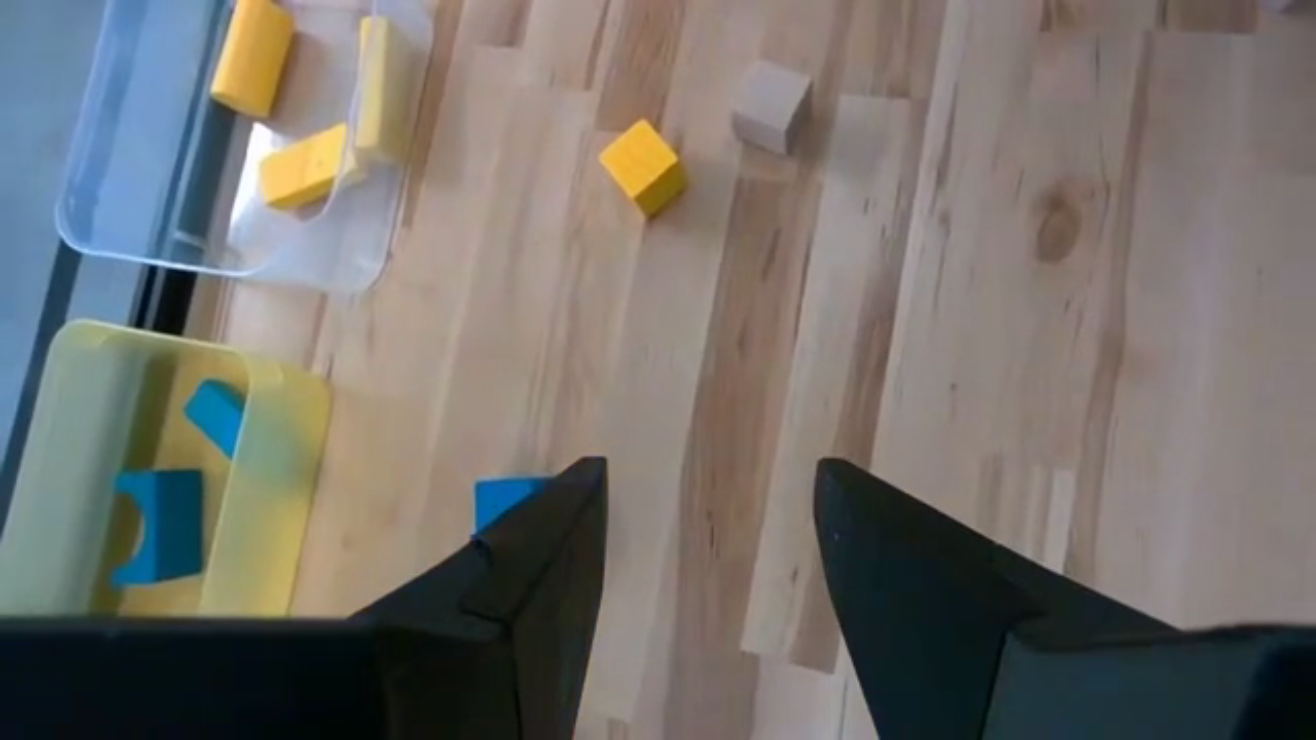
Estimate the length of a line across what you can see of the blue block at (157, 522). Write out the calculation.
True size ≈ 5.9 cm
Edges: (157, 471), (157, 582)
Apparent size = 582 - 471 = 111 px
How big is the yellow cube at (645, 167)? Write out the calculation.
True size ≈ 3.8 cm
Edges: (619, 136), (671, 198)
Apparent size = √((671 - 619)² + (198 - 136)²) = 81 px
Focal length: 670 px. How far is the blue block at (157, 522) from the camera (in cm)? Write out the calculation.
Distance from the camera = focal length × true size / apparent size = 670 × 5.9 / 111 = 35.6 cm
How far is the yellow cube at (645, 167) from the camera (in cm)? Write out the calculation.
Distance from the camera = focal length × true size / apparent size = 670 × 3.8 / 81 = 31.4 cm
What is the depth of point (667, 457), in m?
0.331
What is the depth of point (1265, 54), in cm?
29.4
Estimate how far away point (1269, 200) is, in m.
0.288
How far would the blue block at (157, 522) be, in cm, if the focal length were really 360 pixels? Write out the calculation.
Distance from the camera = focal length × true size / apparent size = 360 × 5.9 / 111 = 19.1 cm
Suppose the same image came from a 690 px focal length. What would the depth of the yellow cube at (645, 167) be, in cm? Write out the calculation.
Distance from the camera = focal length × true size / apparent size = 690 × 3.8 / 81 = 32.4 cm
